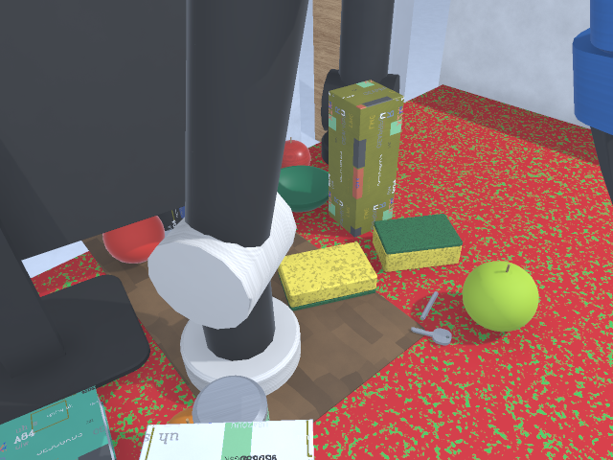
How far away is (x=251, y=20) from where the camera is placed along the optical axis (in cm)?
27.7

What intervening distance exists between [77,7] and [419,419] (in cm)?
47.8

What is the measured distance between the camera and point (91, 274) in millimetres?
655

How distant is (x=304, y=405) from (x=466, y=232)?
365mm

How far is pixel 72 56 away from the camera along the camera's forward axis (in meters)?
0.410

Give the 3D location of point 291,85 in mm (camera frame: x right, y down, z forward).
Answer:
(-10, -98, 328)

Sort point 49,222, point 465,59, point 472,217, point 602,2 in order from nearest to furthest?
1. point 602,2
2. point 49,222
3. point 472,217
4. point 465,59

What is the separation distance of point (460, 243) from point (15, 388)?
21.12 inches

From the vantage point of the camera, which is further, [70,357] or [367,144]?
[367,144]

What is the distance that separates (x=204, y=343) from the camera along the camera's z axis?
1.674 feet

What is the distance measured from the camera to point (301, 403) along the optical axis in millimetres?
490

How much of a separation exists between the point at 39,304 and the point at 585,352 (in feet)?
1.899

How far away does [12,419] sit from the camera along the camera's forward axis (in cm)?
47.4

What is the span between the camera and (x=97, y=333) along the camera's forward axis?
21.92 inches

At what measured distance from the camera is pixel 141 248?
629mm

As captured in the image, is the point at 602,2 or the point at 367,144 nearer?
the point at 602,2

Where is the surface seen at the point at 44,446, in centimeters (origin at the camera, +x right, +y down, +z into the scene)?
(-23.5, 19.3, 43.4)
